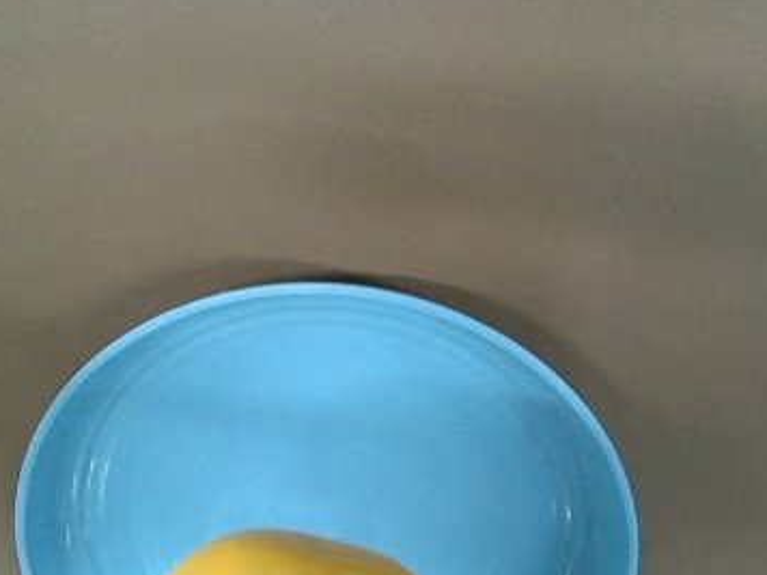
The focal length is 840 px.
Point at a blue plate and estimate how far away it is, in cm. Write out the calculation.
Location: (363, 416)
Edges: (24, 465), (633, 518)
Apparent size = √((633 - 24)² + (518 - 465)²) = 611 px
Real size ≈ 18.5 cm
Depth = focal length × real size / apparent size = 840 × 18.5 / 611 = 25.4 cm
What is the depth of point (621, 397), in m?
0.26
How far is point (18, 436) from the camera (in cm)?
27.4
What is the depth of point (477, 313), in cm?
25.2
